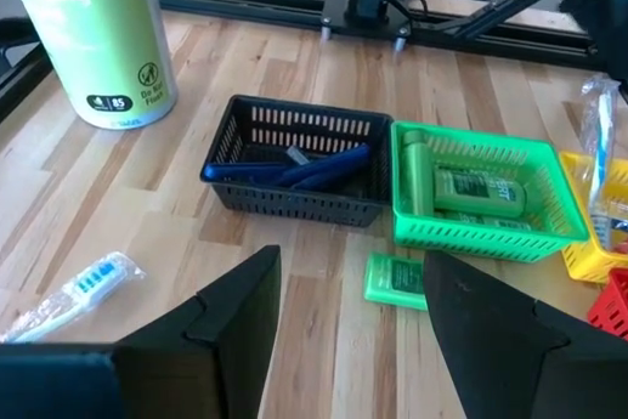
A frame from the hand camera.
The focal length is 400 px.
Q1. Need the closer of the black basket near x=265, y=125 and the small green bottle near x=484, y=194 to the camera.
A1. That's the small green bottle.

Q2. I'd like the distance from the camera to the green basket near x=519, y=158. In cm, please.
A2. The depth is 38 centimetres.

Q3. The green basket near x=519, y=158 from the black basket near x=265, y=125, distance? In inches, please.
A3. About 10 inches.

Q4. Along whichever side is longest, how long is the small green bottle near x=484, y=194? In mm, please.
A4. About 78 millimetres, I think.

